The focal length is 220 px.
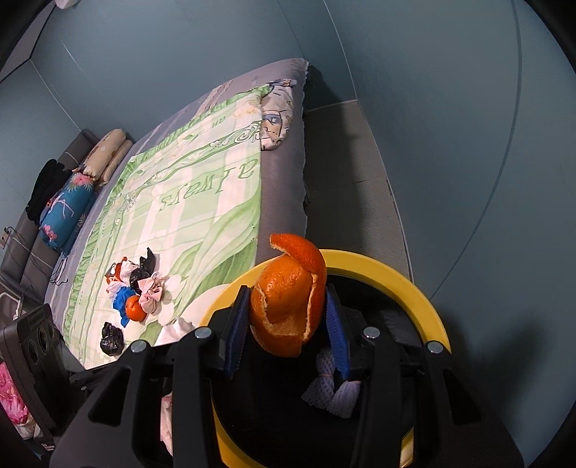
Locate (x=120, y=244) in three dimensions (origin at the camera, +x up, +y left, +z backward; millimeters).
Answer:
(-37, 584, -613)

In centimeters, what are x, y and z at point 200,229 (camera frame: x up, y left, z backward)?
(1.0, 18.5, -44.2)

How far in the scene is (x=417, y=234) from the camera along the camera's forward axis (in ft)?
1.84

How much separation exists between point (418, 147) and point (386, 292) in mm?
367

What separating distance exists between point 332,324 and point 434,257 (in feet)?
1.43

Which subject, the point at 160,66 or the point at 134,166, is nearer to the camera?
the point at 134,166

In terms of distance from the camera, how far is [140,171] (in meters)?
0.91

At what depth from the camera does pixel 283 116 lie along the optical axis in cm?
65.4

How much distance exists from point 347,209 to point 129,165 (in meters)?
1.24

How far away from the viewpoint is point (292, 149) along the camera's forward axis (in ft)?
2.02

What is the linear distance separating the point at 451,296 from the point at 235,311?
0.39 meters

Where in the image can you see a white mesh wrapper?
[331,389]

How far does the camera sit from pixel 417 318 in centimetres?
16.1

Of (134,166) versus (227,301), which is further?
(134,166)

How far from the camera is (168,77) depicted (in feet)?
4.09

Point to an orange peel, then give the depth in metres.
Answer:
[288,295], 0.106 metres

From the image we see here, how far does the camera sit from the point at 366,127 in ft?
3.80

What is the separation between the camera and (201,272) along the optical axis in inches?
14.79

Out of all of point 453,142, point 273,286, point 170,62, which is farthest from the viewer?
point 170,62

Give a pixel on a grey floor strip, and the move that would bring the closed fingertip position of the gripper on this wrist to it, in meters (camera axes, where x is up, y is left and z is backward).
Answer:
(346, 180), offset (0.291, -0.274, -0.874)
